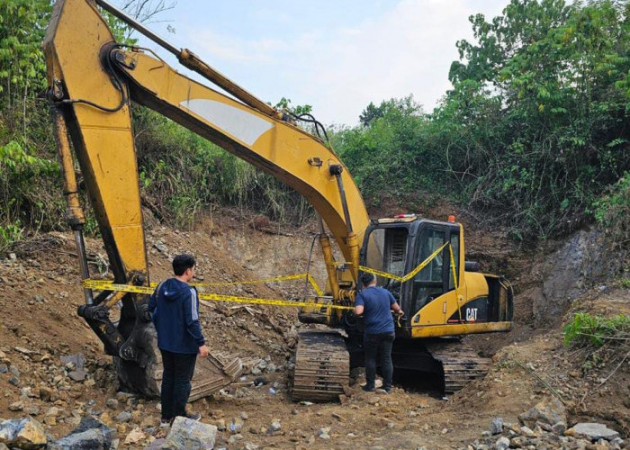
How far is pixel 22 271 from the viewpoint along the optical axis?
715cm

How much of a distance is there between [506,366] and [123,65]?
483 centimetres

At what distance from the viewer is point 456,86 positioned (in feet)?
45.6

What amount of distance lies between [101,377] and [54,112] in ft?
8.14

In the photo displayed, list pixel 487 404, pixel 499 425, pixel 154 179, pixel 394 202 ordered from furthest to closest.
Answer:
pixel 394 202
pixel 154 179
pixel 487 404
pixel 499 425

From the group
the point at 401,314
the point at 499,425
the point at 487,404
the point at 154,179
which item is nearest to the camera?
the point at 499,425

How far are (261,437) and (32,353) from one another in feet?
7.92

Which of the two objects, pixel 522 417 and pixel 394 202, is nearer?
pixel 522 417

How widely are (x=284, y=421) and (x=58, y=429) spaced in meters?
1.87

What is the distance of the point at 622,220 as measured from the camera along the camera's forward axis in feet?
31.4

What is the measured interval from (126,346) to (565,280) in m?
8.55

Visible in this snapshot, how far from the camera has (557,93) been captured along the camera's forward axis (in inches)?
463

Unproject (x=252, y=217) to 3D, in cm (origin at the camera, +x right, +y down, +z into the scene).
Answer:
(-133, -16, 1214)

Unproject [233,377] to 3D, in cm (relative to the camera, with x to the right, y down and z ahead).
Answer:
(-78, 147, 551)

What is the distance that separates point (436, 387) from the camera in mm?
7500

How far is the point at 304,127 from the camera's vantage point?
13.5 meters

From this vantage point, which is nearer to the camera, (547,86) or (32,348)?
(32,348)

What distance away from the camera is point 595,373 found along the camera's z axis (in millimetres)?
5395

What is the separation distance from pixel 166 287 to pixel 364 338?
2.61 metres

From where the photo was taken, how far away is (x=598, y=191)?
11438 millimetres

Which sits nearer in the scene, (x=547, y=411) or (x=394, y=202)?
(x=547, y=411)

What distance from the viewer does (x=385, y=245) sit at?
7238mm

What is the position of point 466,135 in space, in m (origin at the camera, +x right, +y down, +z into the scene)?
(3.61, -2.13, 13.62)
